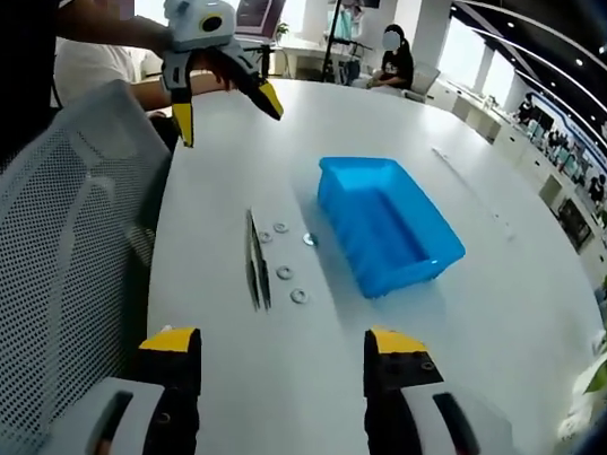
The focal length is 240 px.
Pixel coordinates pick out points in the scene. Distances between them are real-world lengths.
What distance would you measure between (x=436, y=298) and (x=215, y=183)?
1.003 feet

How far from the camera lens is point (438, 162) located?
18.51 inches

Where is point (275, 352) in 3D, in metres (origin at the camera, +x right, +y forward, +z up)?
(-0.021, 0.172, -0.101)

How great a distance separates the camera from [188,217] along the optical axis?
0.25m

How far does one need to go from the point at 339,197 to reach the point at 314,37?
12.308 ft

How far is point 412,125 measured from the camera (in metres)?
0.60

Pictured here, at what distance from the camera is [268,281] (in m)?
0.21

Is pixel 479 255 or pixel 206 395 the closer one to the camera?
pixel 206 395

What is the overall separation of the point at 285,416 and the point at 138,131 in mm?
372

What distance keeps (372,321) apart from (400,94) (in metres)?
2.32

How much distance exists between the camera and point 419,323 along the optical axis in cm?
20.8

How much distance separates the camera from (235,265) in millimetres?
220

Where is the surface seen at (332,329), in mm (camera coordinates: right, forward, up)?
(27, 195, -89)

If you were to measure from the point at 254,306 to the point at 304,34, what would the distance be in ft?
12.69

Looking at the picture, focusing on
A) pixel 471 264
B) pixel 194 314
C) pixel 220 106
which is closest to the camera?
pixel 194 314

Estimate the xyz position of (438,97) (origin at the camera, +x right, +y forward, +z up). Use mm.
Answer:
(1853, 2507, 1728)

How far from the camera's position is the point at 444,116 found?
83.8 cm

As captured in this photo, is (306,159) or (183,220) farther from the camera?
(306,159)

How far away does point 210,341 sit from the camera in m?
0.17

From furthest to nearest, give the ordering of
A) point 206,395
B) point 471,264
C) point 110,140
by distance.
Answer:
point 471,264
point 110,140
point 206,395

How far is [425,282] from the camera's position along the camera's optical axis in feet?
0.80

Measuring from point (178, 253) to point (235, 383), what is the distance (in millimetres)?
137
